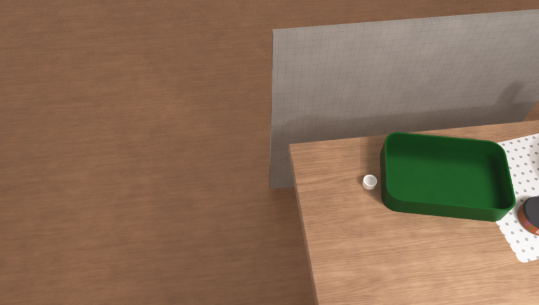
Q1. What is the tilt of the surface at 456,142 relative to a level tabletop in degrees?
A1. 90

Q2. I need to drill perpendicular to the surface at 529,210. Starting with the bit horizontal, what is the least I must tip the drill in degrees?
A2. 88

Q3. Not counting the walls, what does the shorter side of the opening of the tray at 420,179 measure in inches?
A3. 7

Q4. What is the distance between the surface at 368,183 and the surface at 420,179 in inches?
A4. 5

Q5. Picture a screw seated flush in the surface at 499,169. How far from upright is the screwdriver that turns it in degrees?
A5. 88

